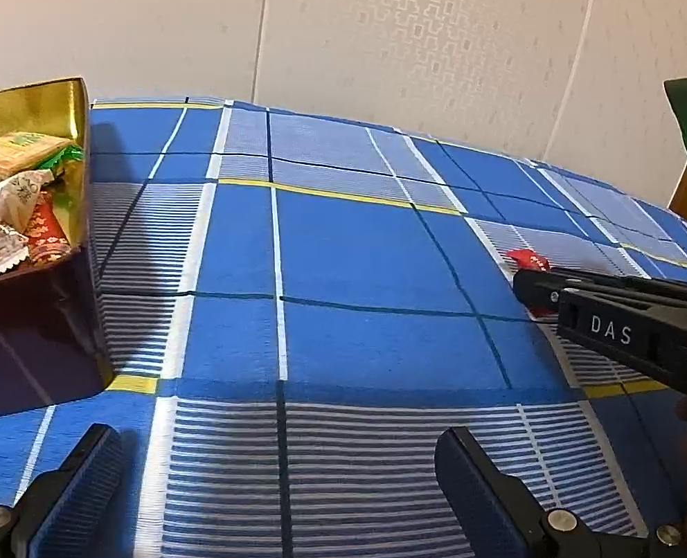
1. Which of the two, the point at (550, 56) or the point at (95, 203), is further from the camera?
the point at (550, 56)
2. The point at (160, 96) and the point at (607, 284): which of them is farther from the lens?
the point at (160, 96)
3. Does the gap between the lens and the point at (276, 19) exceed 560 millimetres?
no
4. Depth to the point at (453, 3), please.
around 389 millimetres
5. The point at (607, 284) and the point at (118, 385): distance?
around 224 millimetres
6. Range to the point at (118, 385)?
around 124 millimetres
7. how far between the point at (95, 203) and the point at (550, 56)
around 522 millimetres
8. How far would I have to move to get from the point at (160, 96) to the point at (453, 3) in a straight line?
around 337 millimetres
